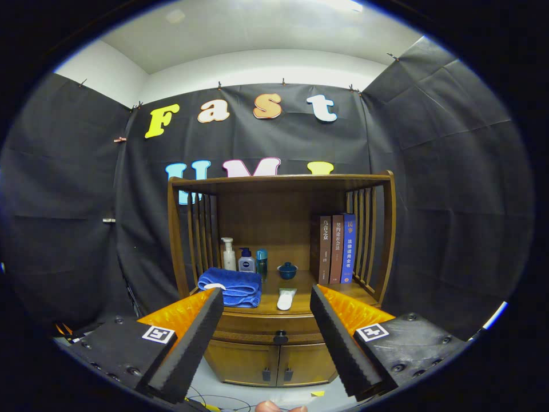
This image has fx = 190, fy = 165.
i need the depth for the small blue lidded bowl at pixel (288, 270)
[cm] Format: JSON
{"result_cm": 63.3}
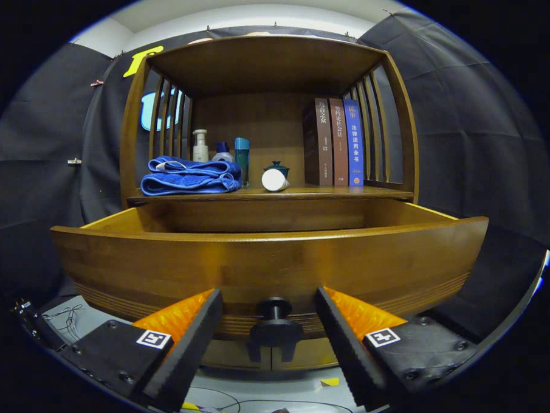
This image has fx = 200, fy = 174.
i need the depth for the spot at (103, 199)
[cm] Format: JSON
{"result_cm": 88.5}
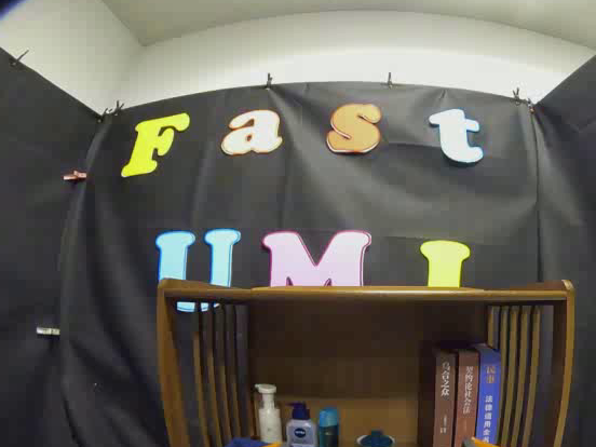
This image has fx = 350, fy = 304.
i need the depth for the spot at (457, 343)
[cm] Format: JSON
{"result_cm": 59.7}
